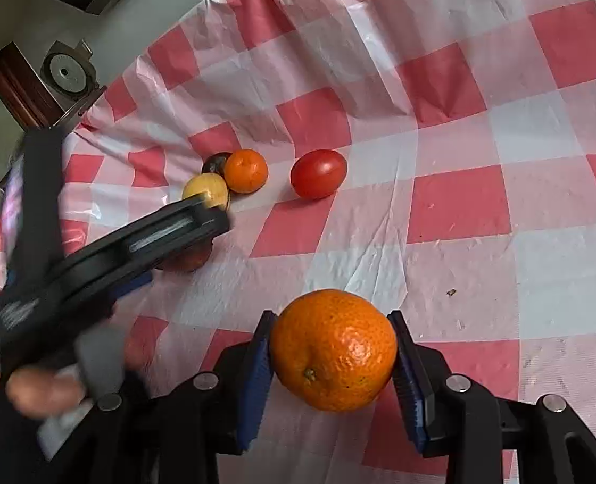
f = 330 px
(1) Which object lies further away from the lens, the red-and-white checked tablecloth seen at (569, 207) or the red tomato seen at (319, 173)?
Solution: The red tomato
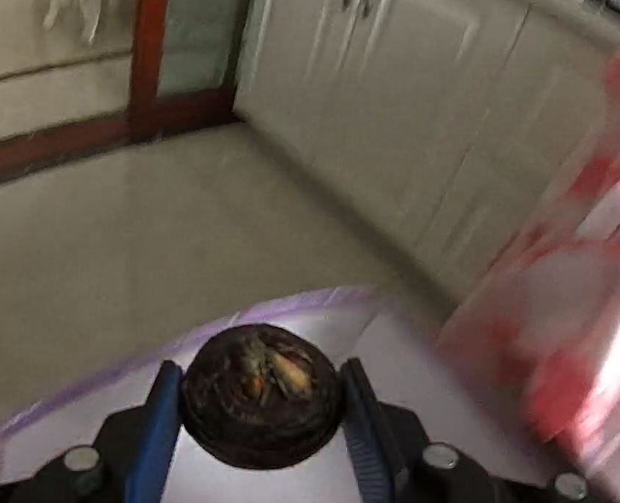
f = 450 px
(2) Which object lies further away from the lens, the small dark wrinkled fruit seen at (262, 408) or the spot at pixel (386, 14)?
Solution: The spot at pixel (386, 14)
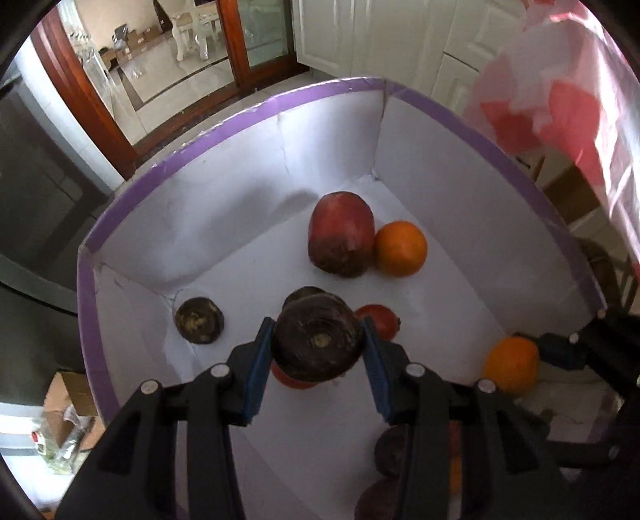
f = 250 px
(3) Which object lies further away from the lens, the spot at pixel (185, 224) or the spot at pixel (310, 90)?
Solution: The spot at pixel (185, 224)
